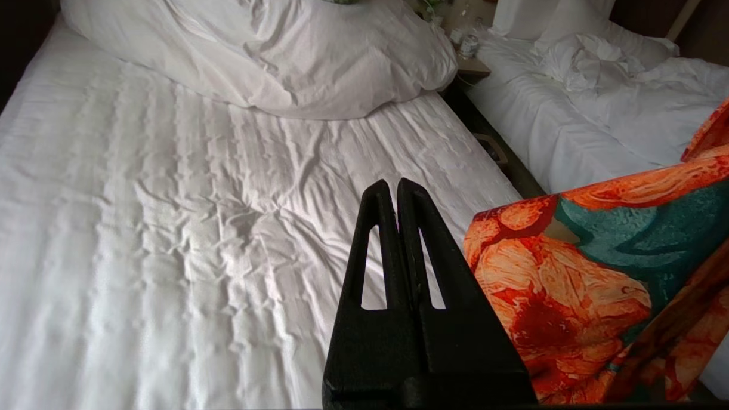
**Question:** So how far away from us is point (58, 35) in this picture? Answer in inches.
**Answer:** Around 42.5 in

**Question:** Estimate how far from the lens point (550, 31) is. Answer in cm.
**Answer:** Around 209.4 cm

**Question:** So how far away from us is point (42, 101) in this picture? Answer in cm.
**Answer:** Around 86.8 cm

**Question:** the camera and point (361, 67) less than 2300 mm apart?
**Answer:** Yep

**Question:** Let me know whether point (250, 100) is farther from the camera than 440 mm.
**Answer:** Yep

